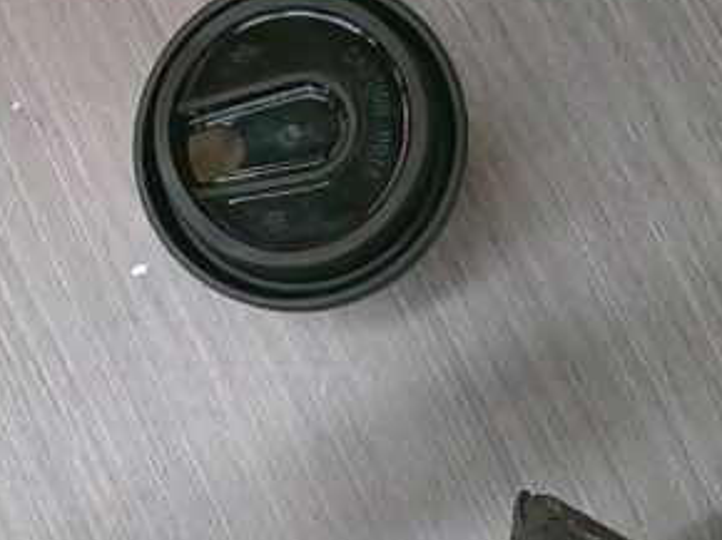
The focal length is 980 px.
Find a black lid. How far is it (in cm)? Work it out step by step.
Location: (302, 113)
Endpoints: (157, 69), (447, 214)
Size in the image = √((447 - 157)² + (214 - 69)²) = 324 px
Real size ≈ 8.3 cm
Distance = focal length · real size / size in the image = 980 · 8.3 / 324 = 25.1 cm
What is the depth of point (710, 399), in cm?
32.7
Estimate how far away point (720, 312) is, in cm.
32.6
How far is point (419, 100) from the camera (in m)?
0.239
